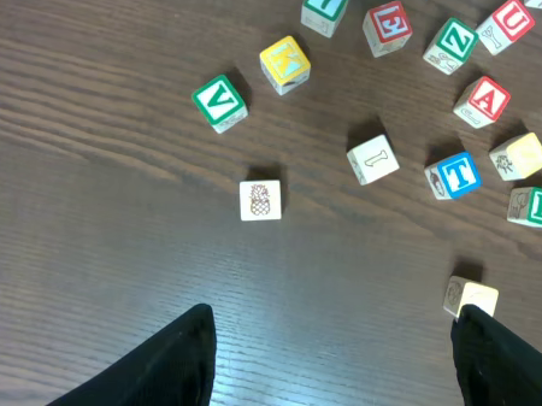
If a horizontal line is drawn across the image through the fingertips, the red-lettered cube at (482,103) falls above it.
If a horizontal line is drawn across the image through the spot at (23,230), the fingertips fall below it.
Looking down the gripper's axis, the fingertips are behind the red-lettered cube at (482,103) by 25.2 cm.
